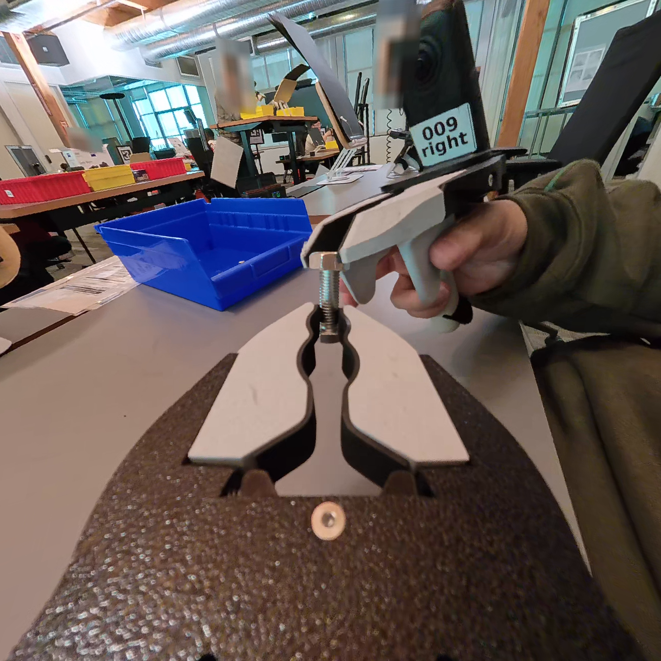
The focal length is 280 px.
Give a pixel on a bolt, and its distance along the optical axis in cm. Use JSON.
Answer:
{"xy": [329, 286], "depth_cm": 12.4}

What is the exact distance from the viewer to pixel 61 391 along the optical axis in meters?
0.278

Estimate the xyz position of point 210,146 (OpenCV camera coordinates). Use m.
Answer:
(-1.435, -2.201, 3.316)

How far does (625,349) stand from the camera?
0.215 m

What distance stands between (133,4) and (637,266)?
782.0cm

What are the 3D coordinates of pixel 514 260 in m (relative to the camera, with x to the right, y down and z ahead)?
(0.131, -0.050, 0.197)

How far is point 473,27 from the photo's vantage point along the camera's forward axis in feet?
15.461

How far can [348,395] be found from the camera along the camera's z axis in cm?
7.9

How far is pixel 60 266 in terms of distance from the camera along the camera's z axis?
10.091 ft

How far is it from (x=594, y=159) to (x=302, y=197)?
867 mm

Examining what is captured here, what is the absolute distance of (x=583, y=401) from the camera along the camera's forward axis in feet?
0.643

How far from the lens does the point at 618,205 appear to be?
192 millimetres

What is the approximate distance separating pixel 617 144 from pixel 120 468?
402.8cm

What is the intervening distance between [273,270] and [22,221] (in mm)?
1878

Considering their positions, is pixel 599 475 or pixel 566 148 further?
pixel 566 148

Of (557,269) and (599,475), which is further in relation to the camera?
(557,269)

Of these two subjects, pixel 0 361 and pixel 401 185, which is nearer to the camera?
pixel 401 185

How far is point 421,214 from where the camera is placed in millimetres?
123
